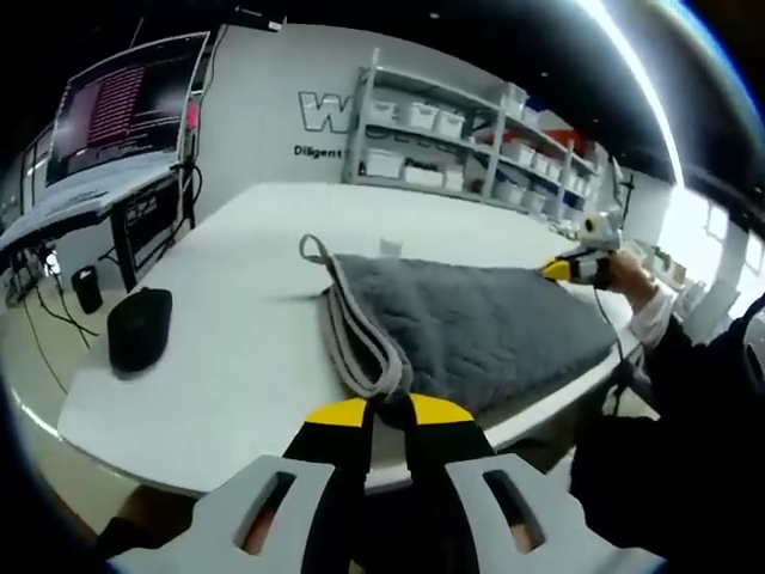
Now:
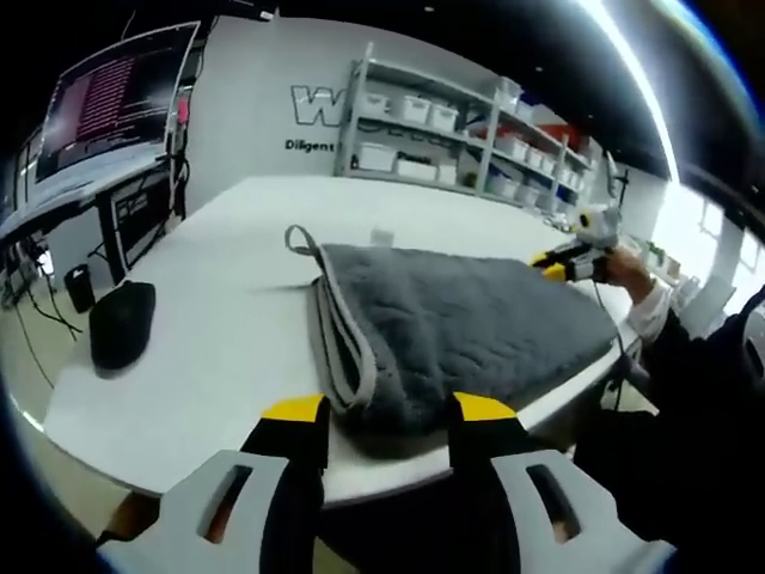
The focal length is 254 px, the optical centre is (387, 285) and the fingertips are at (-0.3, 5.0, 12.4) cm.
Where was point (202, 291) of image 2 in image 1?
[217, 299]
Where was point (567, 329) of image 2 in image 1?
[566, 335]
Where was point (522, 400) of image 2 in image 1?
[522, 401]
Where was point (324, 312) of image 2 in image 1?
[337, 321]
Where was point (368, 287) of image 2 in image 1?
[379, 296]
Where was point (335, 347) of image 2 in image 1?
[351, 353]
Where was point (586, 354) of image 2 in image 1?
[585, 359]
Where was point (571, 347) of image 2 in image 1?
[570, 352]
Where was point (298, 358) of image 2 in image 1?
[309, 365]
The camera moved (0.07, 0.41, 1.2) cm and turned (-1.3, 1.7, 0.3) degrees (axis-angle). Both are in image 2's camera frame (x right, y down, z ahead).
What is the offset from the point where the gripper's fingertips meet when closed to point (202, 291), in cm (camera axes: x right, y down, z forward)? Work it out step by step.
Match in image 1: (217, 299)
Lens distortion: too large to triangulate
Depth ≈ 20.5 cm
Right of the camera ≈ -18.5 cm
Down from the camera ≈ 0.6 cm
From the fingertips = (right, down, depth) - fingertips = (-18.5, 0.6, 20.5) - (-0.3, 5.0, 12.4) = (-18.2, -4.4, 8.1) cm
Between the fingers? no
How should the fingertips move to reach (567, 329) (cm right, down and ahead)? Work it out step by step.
Match in image 1: (566, 335)
Lens distortion: too large to triangulate
Depth ≈ 20.6 cm
Right of the camera ≈ 18.1 cm
Down from the camera ≈ 4.4 cm
From the fingertips = (right, down, depth) - fingertips = (18.1, 4.4, 20.6) - (-0.3, 5.0, 12.4) = (18.4, -0.6, 8.2) cm
Between the fingers? no
